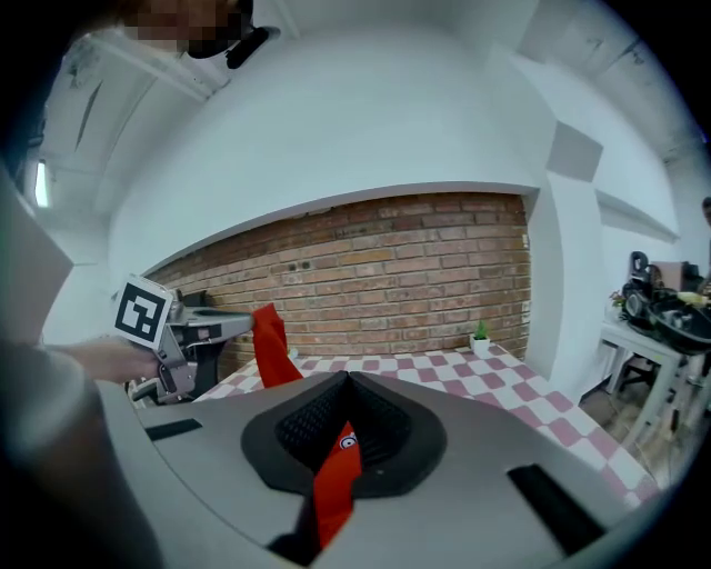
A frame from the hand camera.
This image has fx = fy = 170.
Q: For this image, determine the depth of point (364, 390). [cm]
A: 9.3 centimeters
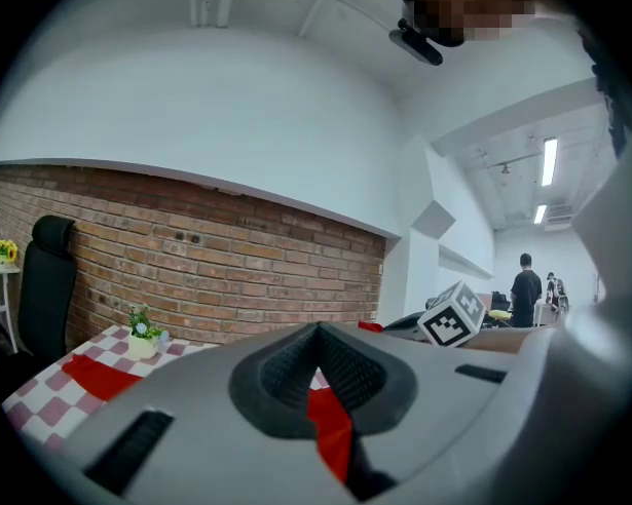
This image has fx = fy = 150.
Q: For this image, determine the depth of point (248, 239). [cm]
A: 65.0 centimeters
